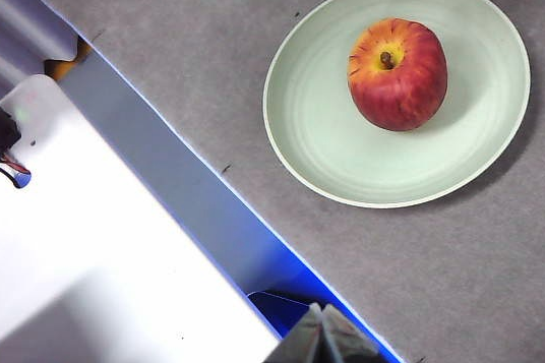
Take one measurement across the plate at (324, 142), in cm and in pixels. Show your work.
Actual span ≈ 20.1 cm
Edges: (262, 99), (528, 99)
Apparent span = 528 - 262 = 266 px
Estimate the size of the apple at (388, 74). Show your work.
Actual span ≈ 6.7 cm
Edges: (348, 74), (446, 74)
Apparent span = 446 - 348 = 98 px
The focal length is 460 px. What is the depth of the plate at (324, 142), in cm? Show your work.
Depth = focal length × actual span / apparent span = 460 × 20.1 / 266 = 34.8 cm
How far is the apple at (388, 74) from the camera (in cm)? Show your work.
Depth = focal length × actual span / apparent span = 460 × 6.7 / 98 = 31.4 cm
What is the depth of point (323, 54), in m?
0.400
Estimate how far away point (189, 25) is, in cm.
44.4
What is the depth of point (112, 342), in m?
0.382
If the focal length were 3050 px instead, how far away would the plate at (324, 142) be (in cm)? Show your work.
Depth = focal length × actual span / apparent span = 3050 × 20.1 / 266 = 230.5 cm
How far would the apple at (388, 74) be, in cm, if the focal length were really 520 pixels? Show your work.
Depth = focal length × actual span / apparent span = 520 × 6.7 / 98 = 35.6 cm
